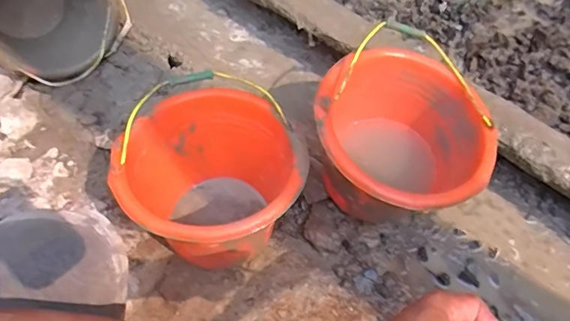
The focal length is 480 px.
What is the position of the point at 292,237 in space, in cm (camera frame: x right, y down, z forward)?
(1.4, 13.4, 83.2)

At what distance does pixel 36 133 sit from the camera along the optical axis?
96.2cm

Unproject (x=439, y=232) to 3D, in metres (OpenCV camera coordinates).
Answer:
(0.273, 0.127, 0.839)

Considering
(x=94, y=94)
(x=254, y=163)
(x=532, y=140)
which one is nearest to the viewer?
(x=532, y=140)

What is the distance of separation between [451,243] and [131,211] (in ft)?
1.755

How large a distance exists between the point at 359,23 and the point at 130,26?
538mm

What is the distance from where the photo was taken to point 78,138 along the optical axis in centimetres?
97.5

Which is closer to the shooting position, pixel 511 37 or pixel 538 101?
pixel 538 101

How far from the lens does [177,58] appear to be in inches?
42.53

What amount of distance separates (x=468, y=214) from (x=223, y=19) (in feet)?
2.303

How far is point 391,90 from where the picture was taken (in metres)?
0.834

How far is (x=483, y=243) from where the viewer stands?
82.1 cm

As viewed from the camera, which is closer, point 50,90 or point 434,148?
point 434,148

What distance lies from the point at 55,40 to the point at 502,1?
104.3 cm

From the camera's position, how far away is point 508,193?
0.876 meters

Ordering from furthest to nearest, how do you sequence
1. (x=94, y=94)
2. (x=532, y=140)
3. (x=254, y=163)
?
(x=94, y=94) → (x=254, y=163) → (x=532, y=140)

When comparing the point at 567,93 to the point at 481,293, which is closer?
the point at 481,293

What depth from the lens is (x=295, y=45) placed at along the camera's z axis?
1.067 metres

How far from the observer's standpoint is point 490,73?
1.007m

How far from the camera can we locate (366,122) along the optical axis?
87.3 centimetres

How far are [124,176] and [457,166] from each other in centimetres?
52.6

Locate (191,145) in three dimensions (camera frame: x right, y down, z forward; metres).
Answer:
(-0.164, -0.027, 0.838)

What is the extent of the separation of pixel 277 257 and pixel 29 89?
0.652 meters
